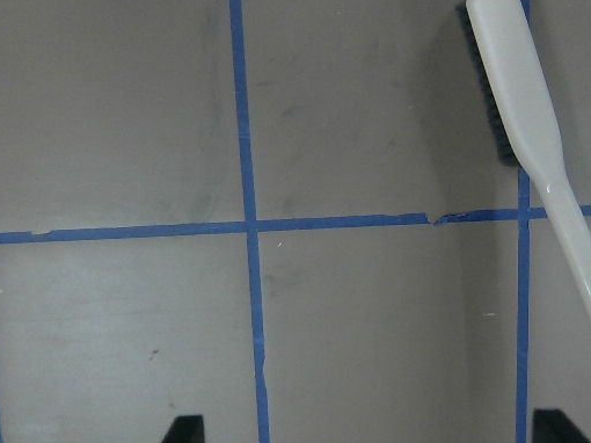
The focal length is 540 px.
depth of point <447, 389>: 484 mm
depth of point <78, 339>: 493 mm
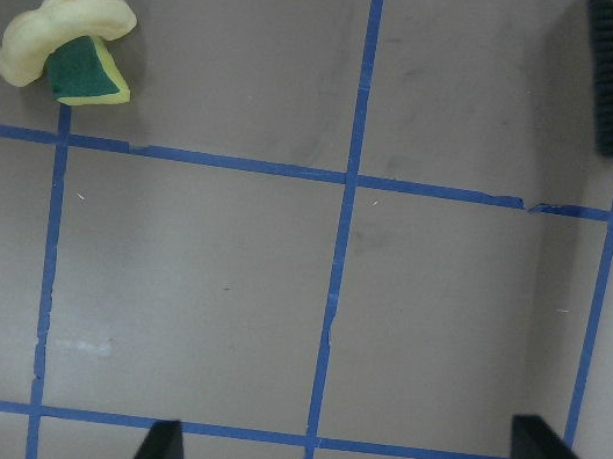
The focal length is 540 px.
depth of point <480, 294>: 481 mm
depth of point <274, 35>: 451 mm
